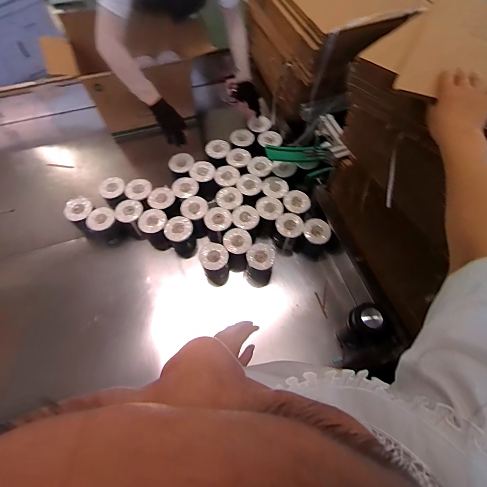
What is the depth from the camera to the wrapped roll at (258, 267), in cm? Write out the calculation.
Opposite edges: (260, 242), (260, 287)
Physical size across the line of sight ≈ 16.2 cm
Size in pixels = 287 - 242 = 45 px
Focal length ≈ 300 px
Distance = focal length × physical size / size in pixels = 300 × 16.2 / 45 = 108.0 cm
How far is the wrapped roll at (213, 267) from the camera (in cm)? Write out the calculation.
Opposite edges: (206, 243), (224, 284)
Physical size across the line of sight ≈ 16.0 cm
Size in pixels = √((224 - 206)² + (284 - 243)²) = 45 px
Distance = focal length × physical size / size in pixels = 300 × 16.0 / 45 = 106.7 cm
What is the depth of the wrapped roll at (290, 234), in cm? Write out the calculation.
Opposite edges: (288, 212), (288, 255)
Physical size across the line of sight ≈ 16.3 cm
Size in pixels = 255 - 212 = 43 px
Distance = focal length × physical size / size in pixels = 300 × 16.3 / 43 = 113.7 cm
